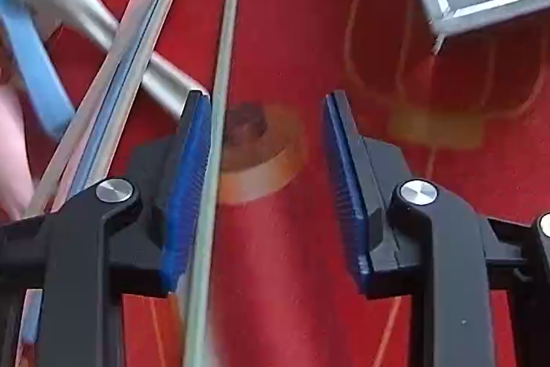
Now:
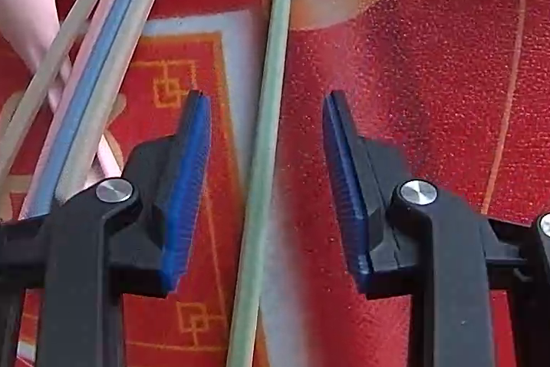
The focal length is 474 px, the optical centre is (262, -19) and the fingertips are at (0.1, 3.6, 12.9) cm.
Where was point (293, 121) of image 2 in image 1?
[220, 276]
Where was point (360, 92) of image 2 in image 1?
[277, 261]
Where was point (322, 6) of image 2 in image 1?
[244, 182]
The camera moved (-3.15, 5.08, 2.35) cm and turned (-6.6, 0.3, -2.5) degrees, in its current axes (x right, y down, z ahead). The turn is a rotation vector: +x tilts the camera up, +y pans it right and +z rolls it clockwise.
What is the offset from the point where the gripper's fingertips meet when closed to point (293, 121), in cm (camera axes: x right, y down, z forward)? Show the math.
Match in image 1: (220, 276)
Lens distortion: too large to triangulate
Estimated depth ≈ 14.6 cm
Right of the camera = (x - centre x) · depth / focal length = (293 - 262) · 14.6 / 474 = 1.0 cm
Down from the camera = (y - centre y) · depth / focal length = (121 - (-19)) · 14.6 / 474 = 4.3 cm
Offset = (right, down, depth) - fingertips = (1.0, 4.3, 14.6) - (0.1, 3.6, 12.9) = (0.9, 0.7, 1.7) cm
If I closed now, would that point be between the fingertips? maybe
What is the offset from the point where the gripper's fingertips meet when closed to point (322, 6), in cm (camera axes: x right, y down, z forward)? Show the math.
Match in image 1: (244, 182)
Lens distortion: too large to triangulate
Estimated depth ≈ 16.1 cm
Right of the camera = (x - centre x) · depth / focal length = (322 - 262) · 16.1 / 474 = 2.0 cm
Down from the camera = (y - centre y) · depth / focal length = (6 - (-19)) · 16.1 / 474 = 0.8 cm
Offset = (right, down, depth) - fingertips = (2.0, 0.8, 16.1) - (0.1, 3.6, 12.9) = (1.9, -2.8, 3.2) cm
If I closed now, would that point be between the fingertips? no
